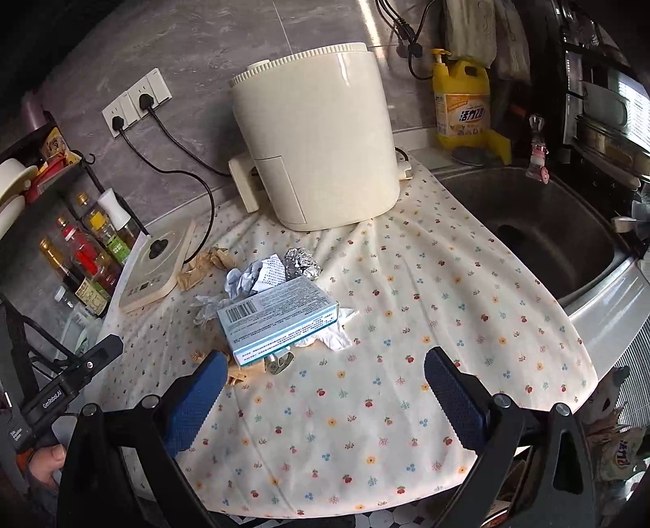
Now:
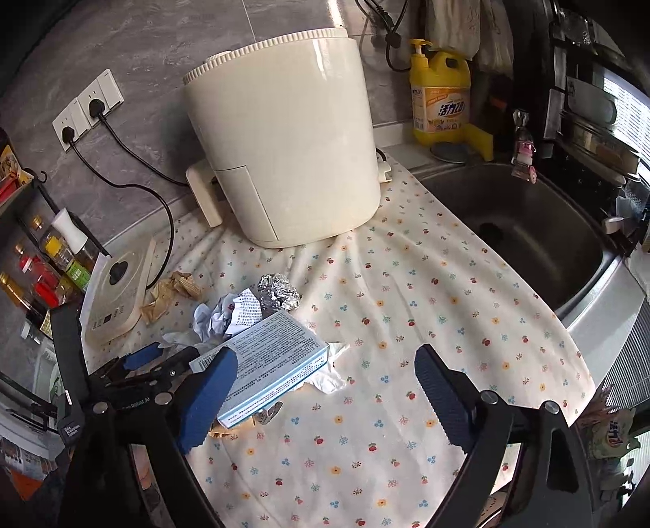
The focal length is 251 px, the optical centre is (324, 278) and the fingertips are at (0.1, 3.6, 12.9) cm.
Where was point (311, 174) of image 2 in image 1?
[336, 167]
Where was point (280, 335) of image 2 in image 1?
[299, 293]
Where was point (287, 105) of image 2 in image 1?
[316, 108]
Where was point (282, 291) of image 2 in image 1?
[305, 261]
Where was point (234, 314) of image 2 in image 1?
[261, 273]
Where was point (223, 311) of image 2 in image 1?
[252, 272]
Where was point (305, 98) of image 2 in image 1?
[331, 103]
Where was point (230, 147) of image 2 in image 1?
[267, 140]
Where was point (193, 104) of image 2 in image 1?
[237, 104]
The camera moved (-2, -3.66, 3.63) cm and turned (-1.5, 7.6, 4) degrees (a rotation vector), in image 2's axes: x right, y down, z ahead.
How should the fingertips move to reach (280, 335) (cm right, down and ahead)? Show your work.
Match in image 1: (299, 293)
Lens distortion: small
Without the rotation = (299, 293) rotated by (1.5, -7.6, -4) degrees = (266, 290)
Disparity in y = 290 - 335 = -45 px
Pixels from centre = 290 - 278 = 12 px
Depth = (focal length * move down - pixels from centre * move ahead) / disparity = (251 * (-3.66) - 12 * 3.63) / (-45) = (-918.66 - 43.56) / (-45) = -962.22 / (-45) = 21.4 cm
Right of the camera ~ -3.9 cm
Down from the camera ~ 5.0 cm
Offset = (right, down, depth) - fingertips = (-3.9, 5.0, 21.4) - (0.1, 3.6, 12.9) = (-4.0, 1.4, 8.5) cm
Would closing now pinch that exact spot? no
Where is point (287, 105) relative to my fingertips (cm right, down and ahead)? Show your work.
Match in image 1: (316, 108)
Lens distortion: too large to triangulate
Depth ~ 18.5 cm
Right of the camera ~ -3.4 cm
Down from the camera ~ -15.6 cm
Offset = (right, down, depth) - fingertips = (-3.4, -15.6, 18.5) - (0.1, 3.6, 12.9) = (-3.5, -19.2, 5.6) cm
Would closing now pinch that exact spot? no
